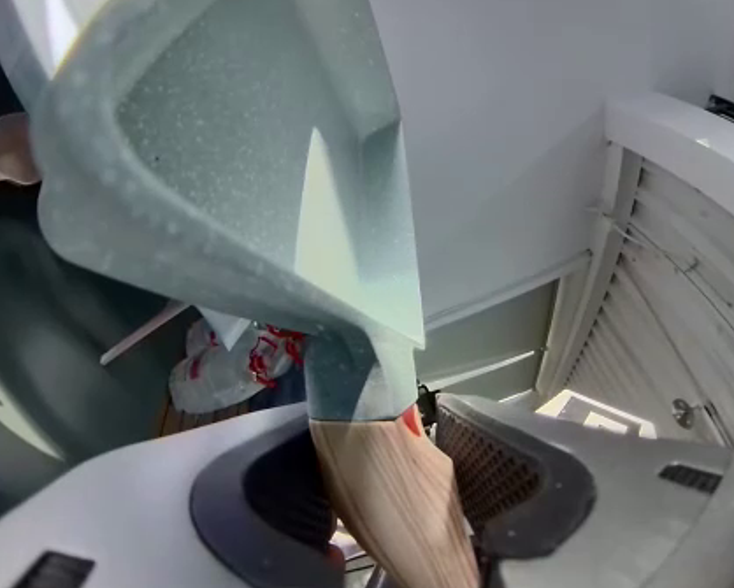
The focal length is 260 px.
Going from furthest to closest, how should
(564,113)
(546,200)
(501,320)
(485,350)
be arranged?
(485,350) > (501,320) > (546,200) > (564,113)

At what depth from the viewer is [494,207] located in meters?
1.254

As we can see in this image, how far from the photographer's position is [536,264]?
1.603 meters

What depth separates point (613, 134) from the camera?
86.7cm

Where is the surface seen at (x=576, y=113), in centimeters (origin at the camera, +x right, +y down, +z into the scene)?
(100.1, -86.9, 87.5)

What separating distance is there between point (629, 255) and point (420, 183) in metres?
1.659

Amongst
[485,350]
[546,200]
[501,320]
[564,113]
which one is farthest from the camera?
[485,350]

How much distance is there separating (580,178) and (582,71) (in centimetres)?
60.3

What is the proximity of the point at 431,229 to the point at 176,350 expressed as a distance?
4.521ft

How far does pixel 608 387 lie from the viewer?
2.142 meters

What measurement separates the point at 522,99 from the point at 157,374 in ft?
6.391

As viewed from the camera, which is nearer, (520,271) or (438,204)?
(438,204)

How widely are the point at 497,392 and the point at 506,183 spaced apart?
3.761 m

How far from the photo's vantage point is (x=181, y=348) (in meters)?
1.151

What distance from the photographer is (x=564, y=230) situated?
4.653 feet

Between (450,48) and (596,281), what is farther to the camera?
(596,281)

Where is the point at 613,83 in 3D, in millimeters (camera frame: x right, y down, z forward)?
(1193, -1027, 734)

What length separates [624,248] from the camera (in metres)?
1.384

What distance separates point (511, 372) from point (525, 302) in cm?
165.6

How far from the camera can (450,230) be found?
133.9 cm

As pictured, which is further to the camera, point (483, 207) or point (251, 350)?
point (483, 207)

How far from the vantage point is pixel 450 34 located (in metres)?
0.682

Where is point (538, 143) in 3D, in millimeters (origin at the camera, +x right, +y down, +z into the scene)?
(815, -724, 997)
